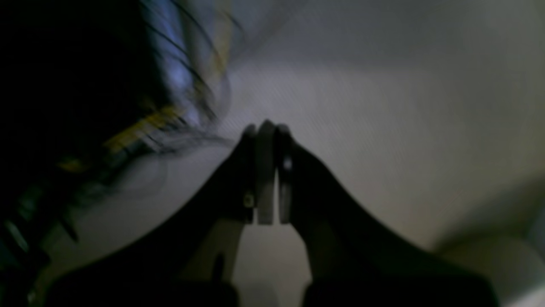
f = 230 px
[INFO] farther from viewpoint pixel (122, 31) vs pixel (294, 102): Pixel (294, 102).
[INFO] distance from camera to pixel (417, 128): 32.1 in.
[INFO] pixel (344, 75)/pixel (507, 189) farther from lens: Pixel (507, 189).
